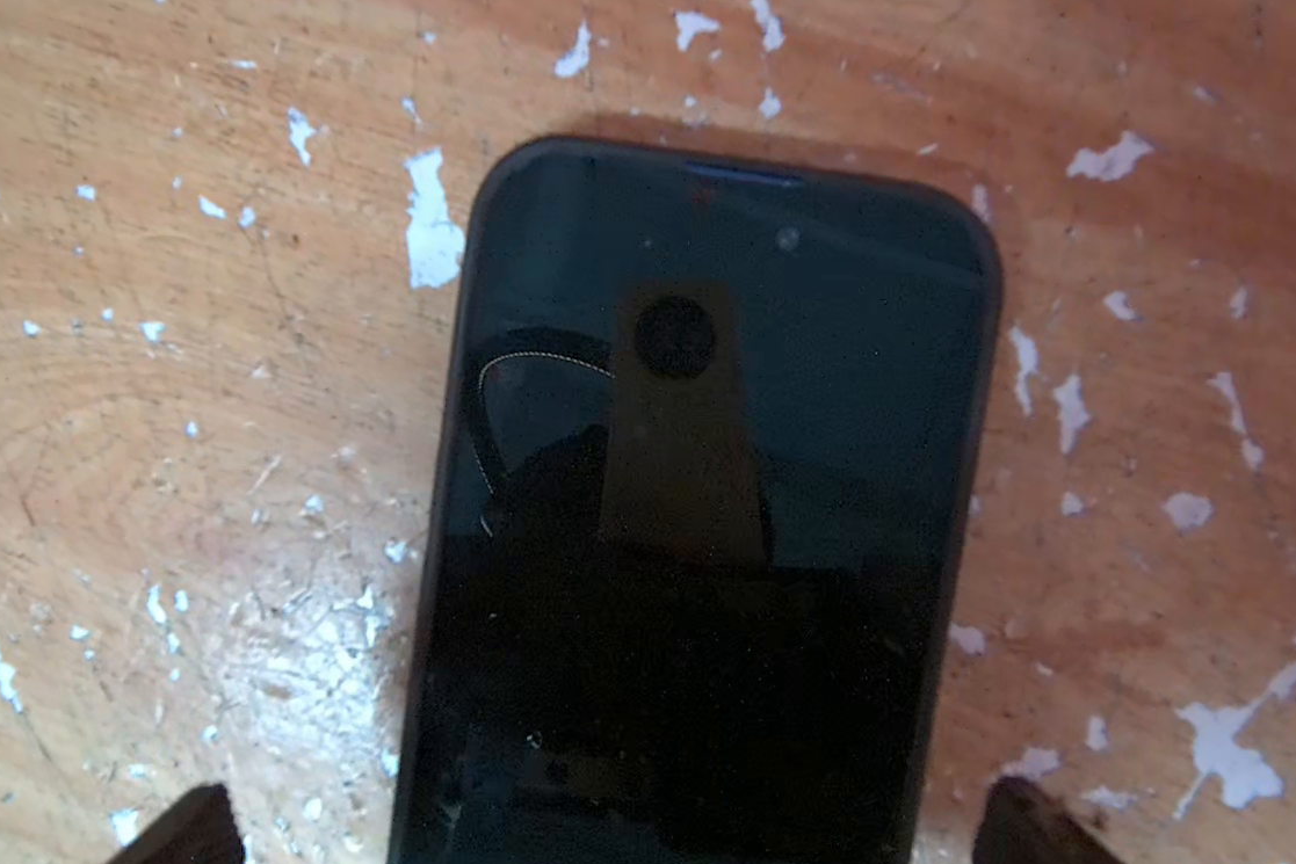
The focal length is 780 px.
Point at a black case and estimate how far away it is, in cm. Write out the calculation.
Location: (985, 306)
Edge pixels: (416, 606), (940, 678)
Apparent size = √((940 − 416)² + (678 − 606)²) = 529 px
Actual size ≈ 7.5 cm
Distance from the camera = focal length × actual size / apparent size = 780 × 7.5 / 529 = 11.1 cm
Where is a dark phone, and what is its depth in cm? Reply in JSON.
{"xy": [703, 570], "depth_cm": 11.1}
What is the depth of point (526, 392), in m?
0.11
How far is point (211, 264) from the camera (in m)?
0.12
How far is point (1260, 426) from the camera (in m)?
0.12
